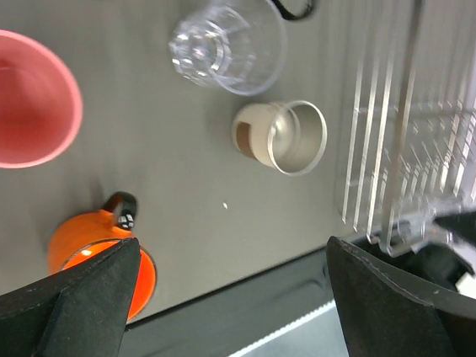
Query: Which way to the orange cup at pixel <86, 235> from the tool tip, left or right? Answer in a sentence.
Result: Aligning the TCP with the orange cup at pixel <86, 235> requires a shift to the left.
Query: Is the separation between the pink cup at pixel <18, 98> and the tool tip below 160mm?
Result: No.
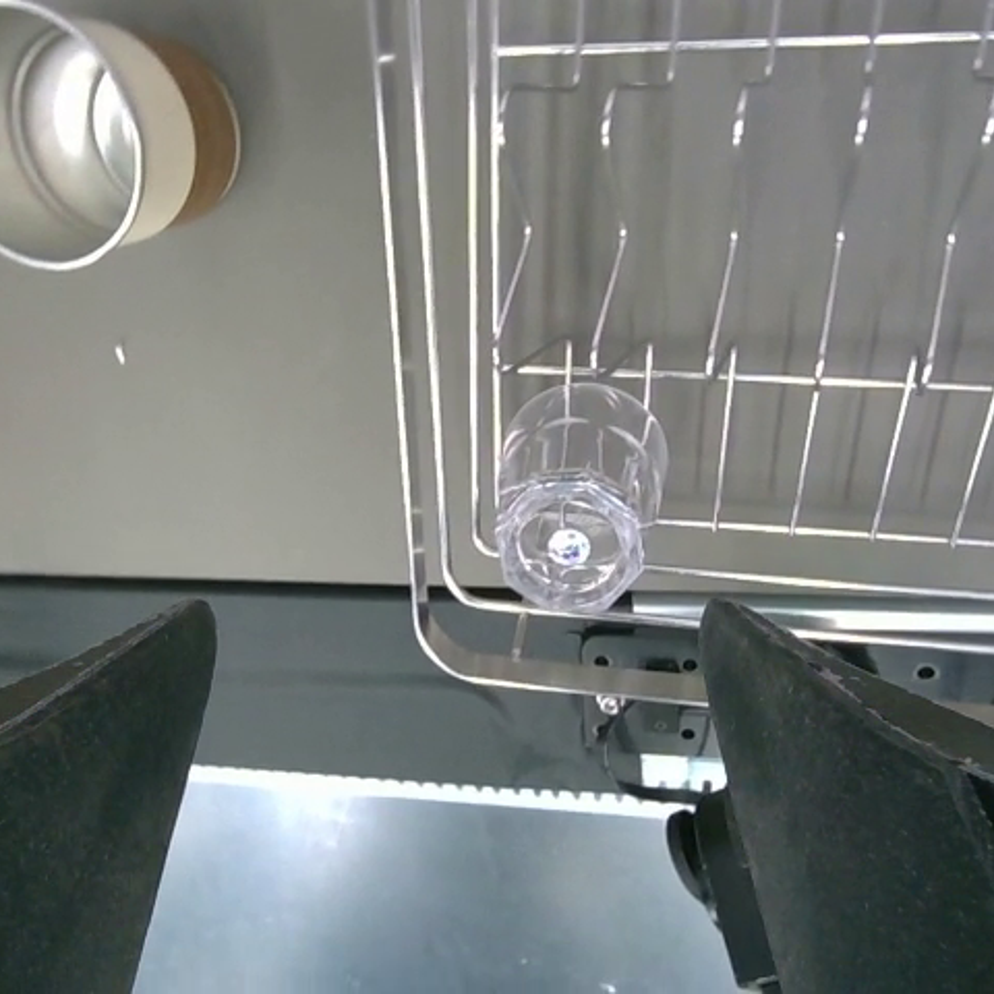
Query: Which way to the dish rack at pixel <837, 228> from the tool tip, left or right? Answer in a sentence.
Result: Aligning the TCP with the dish rack at pixel <837, 228> requires a shift to the right.
